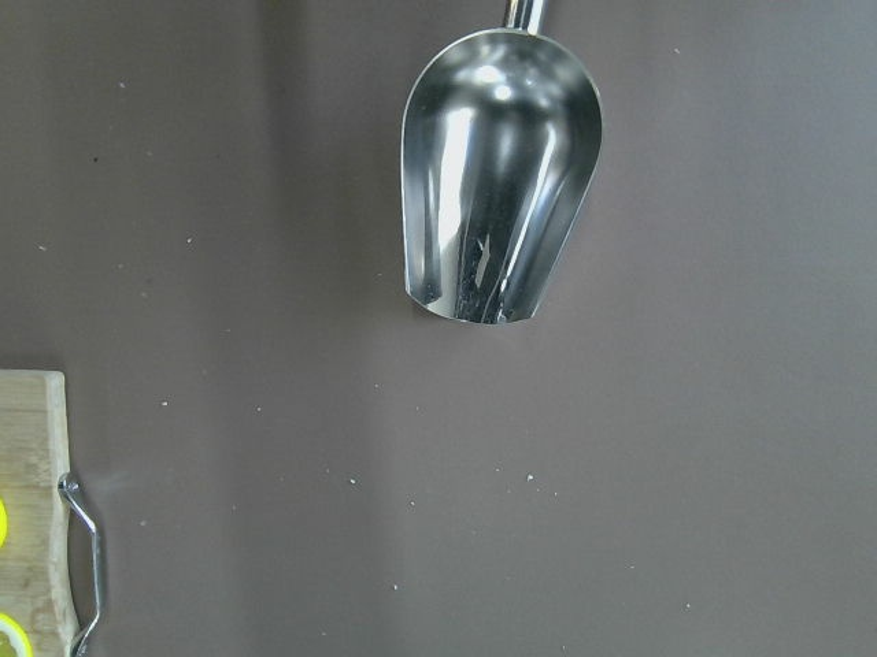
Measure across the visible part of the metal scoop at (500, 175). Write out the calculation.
Physical span ≈ 14.5 cm
Endpoints: (500, 28), (500, 323)
Apparent span = 323 − 28 = 295 px
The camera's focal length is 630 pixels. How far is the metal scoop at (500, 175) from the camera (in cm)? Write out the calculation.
Depth = focal length × physical span ÷ apparent span = 630 × 14.5 ÷ 295 = 31.0 cm
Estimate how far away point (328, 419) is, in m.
0.367
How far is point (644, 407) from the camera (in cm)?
36.0
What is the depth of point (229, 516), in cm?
37.6
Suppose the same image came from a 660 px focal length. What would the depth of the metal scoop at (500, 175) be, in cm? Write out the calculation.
Depth = focal length × physical span ÷ apparent span = 660 × 14.5 ÷ 295 = 32.4 cm
